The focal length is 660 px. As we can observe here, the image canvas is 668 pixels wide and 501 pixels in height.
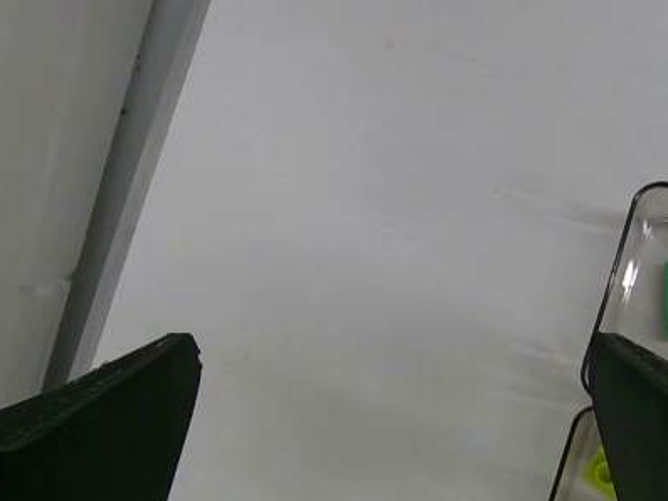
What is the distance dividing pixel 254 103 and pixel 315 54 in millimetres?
44

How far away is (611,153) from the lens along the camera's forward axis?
0.898ft

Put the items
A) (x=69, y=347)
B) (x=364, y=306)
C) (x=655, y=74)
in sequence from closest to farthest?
(x=655, y=74) < (x=364, y=306) < (x=69, y=347)

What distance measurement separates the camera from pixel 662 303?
254 mm

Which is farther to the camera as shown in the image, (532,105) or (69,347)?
(69,347)

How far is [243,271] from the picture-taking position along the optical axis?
36.0 cm

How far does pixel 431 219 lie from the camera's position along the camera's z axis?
31.1cm

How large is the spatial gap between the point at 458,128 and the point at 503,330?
0.322 feet

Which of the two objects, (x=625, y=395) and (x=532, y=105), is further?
(x=532, y=105)

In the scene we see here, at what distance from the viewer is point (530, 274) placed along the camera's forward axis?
0.284 metres

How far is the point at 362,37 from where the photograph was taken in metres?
0.345

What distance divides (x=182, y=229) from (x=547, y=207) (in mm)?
206

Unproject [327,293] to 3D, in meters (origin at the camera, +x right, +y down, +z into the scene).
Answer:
(-0.003, 0.022, 0.332)

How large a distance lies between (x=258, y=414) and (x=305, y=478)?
4.2 centimetres

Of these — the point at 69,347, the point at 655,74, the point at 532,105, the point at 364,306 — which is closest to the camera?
the point at 655,74

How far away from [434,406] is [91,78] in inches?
13.29

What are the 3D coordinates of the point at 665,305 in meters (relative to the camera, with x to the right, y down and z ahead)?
(0.135, 0.022, 0.253)

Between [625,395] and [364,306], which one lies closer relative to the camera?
[625,395]

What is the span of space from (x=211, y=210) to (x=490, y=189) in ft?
0.525

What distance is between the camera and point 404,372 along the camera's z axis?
0.306 m

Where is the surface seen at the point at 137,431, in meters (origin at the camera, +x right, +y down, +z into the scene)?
(-0.036, 0.033, 0.124)

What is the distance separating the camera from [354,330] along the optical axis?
0.322 m

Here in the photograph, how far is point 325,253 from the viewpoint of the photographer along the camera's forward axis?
337 mm
